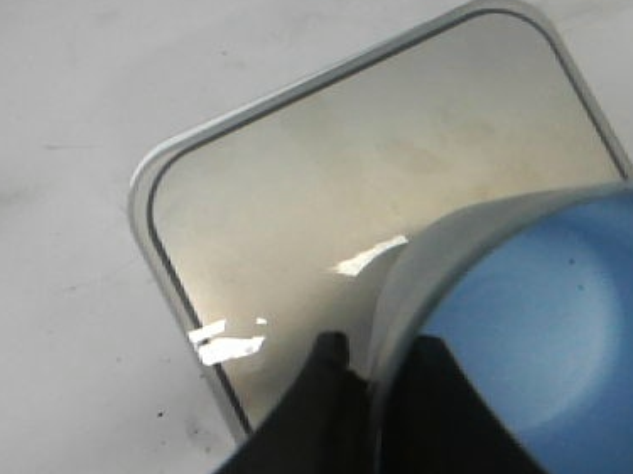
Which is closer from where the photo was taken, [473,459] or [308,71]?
[473,459]

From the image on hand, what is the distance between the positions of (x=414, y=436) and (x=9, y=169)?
218 mm

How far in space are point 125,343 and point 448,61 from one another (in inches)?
5.35

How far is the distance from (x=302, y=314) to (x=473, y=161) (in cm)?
6.7

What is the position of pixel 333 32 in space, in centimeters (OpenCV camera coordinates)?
(0.6, -7.1, 28.5)

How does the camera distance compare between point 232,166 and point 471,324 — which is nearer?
point 471,324

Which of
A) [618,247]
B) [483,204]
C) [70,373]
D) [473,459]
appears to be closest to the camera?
[473,459]

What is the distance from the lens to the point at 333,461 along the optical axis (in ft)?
0.287

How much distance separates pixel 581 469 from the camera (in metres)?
0.179

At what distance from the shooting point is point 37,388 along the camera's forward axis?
0.894 feet

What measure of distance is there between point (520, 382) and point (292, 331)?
0.071 m

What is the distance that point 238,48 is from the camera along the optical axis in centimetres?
28.4

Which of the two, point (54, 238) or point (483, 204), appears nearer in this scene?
point (483, 204)

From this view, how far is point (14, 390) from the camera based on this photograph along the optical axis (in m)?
0.273

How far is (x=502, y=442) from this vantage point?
91mm

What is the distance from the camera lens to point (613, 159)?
9.63 inches

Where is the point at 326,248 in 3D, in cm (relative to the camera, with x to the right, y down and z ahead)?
(0.3, 0.3, 23.7)

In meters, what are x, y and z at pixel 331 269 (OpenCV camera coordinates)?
(0.004, 0.009, 0.236)

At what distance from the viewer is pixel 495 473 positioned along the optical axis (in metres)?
0.084

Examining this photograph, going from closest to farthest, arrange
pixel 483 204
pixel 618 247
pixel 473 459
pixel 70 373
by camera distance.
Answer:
pixel 473 459 < pixel 618 247 < pixel 483 204 < pixel 70 373

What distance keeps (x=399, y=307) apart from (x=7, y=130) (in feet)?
0.534

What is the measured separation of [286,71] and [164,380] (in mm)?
110

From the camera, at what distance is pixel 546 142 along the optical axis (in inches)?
9.56
